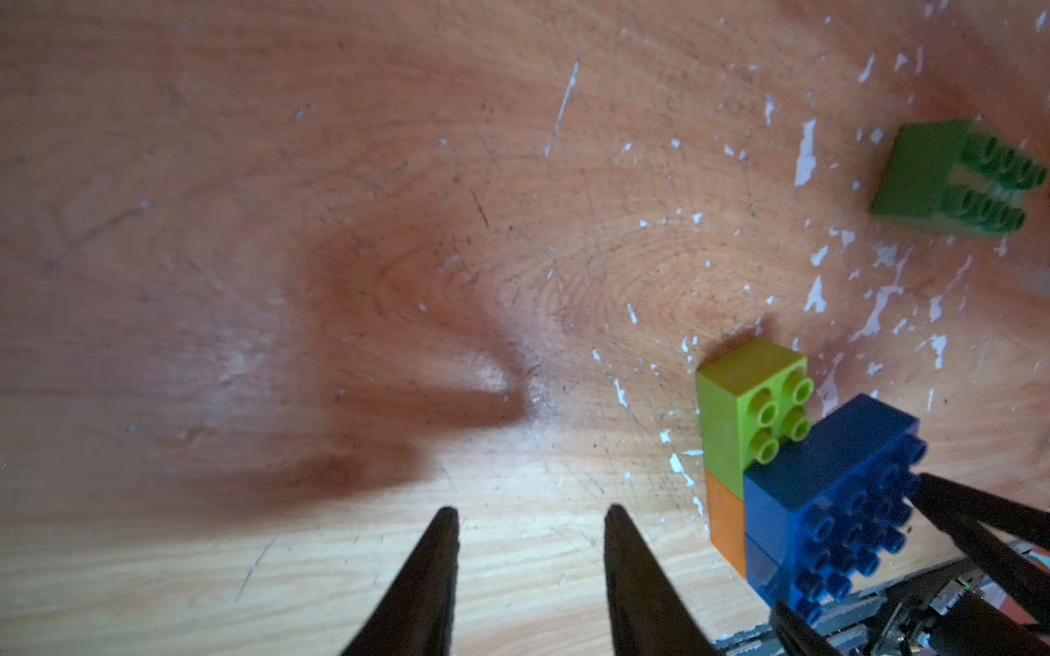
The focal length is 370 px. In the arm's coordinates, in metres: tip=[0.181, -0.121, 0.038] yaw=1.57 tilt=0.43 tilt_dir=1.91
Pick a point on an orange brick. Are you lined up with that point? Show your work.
Orange brick: pixel (724, 528)
Where the gripper would land: (498, 463)
Gap right in the image: about 0.100 m
Gap up in the image: about -0.057 m
Image right, in the arm's axes = (cos(yaw), sin(yaw)) = (cos(1.57), sin(1.57)) = (0.001, 1.000)
Image up, in the arm's axes = (-sin(yaw), cos(yaw)) = (-1.000, 0.001)
Move = gap right * image right + gap up * image up = 0.100 * (0.001, 1.000) + (-0.057) * (-1.000, 0.001) = (0.057, 0.100) m
Goal = tip + move = (0.181, -0.121) + (0.057, 0.100) = (0.238, -0.021) m
Distance to move = sqrt(0.057^2 + 0.100^2) = 0.115 m
Lined up (within 0.02 m)? 0.115 >= 0.02, so no
